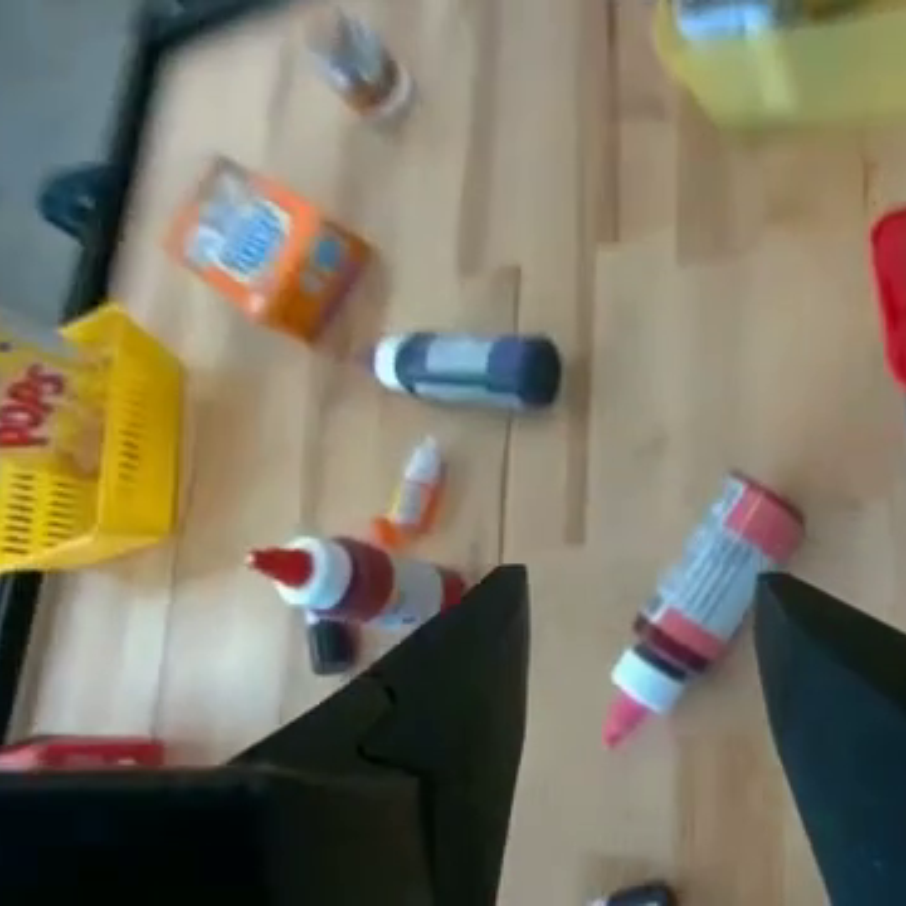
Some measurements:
[INFO] width (the small bottle @ 497,373): 0.03 m.
